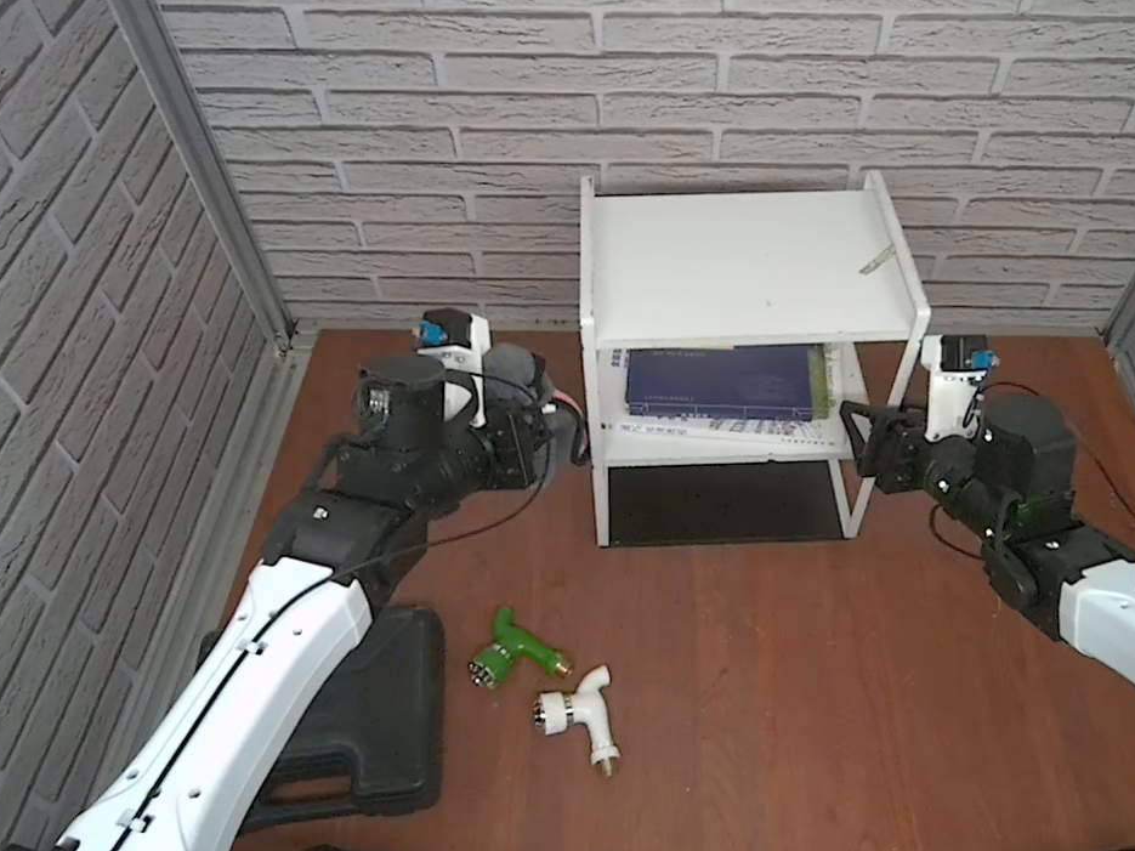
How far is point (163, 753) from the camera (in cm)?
43.6
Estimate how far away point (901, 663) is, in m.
0.93
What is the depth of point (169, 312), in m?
0.99
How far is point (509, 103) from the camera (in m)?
1.00
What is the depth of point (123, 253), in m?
0.91
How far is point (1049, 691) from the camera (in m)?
0.91
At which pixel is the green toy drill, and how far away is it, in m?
(511, 641), 0.923 m
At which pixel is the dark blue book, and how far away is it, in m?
(731, 384), 0.896 m
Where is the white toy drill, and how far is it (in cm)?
(588, 705), 87.1 cm
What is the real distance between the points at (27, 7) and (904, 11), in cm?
82.4
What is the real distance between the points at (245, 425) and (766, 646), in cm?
74.1
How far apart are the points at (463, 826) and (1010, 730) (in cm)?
54.6
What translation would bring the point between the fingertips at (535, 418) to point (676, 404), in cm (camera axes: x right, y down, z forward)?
12.8, -1.3, 9.2
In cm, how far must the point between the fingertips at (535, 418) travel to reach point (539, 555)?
26.8
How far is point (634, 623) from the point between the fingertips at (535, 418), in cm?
29.3
